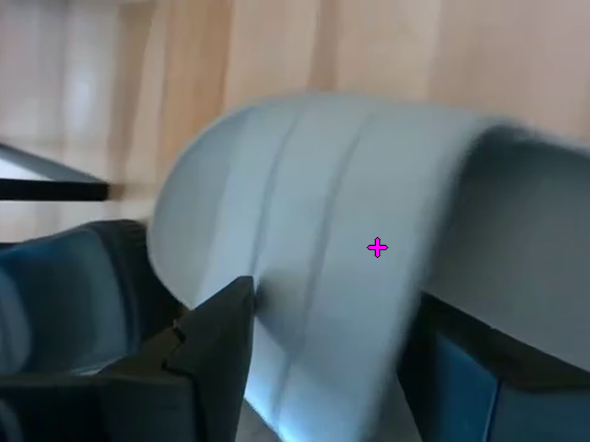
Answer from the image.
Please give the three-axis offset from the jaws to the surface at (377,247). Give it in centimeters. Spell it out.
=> right one centimetre; up two centimetres; back two centimetres
